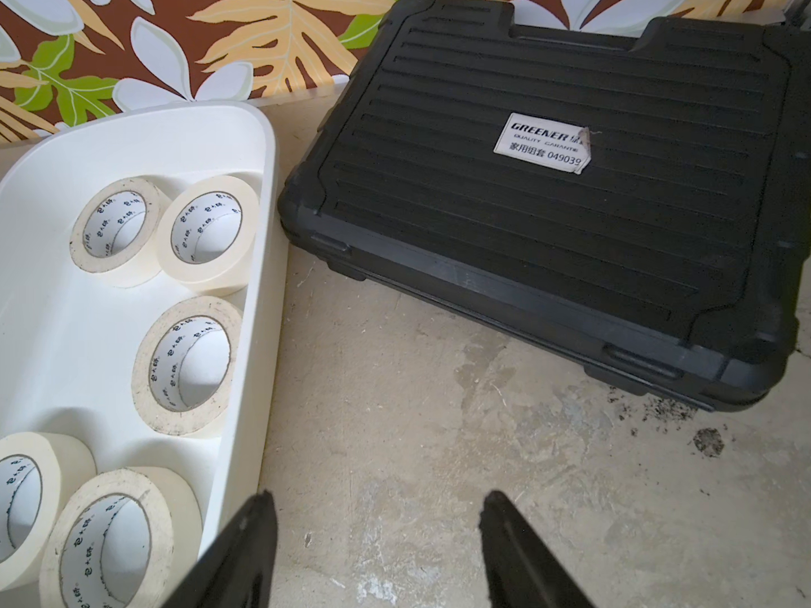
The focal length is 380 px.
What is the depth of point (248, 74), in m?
0.505
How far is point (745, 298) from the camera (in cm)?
22.2
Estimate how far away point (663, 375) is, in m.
0.229
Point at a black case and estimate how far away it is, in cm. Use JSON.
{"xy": [636, 262], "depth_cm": 24.4}
